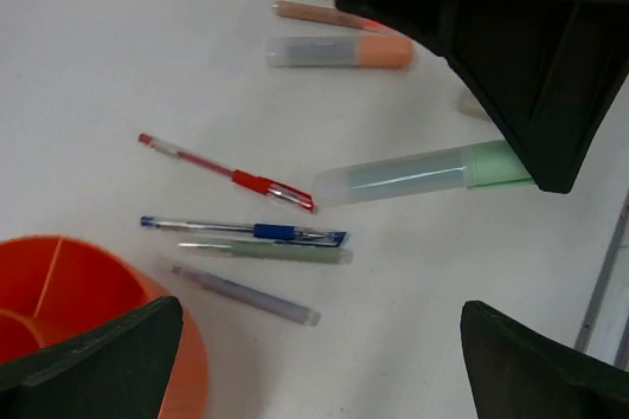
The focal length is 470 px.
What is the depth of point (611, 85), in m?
0.159
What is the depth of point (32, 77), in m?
0.377
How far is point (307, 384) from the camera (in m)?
0.302
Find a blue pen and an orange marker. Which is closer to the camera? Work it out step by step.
Blue pen: at (283, 233), depth ≈ 32.6 cm
Orange marker: at (383, 52), depth ≈ 36.2 cm
Compare the depths: 32.6 < 36.2
Closer to the camera: blue pen
